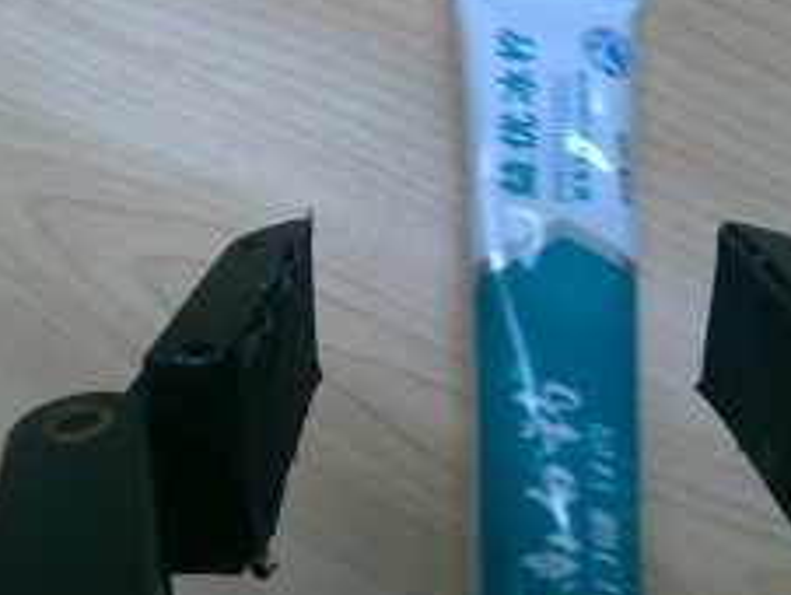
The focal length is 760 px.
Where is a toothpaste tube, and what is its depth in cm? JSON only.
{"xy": [544, 19], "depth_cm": 17.1}
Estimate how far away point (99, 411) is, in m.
0.069
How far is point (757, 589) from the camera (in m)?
0.161
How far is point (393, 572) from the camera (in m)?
0.157
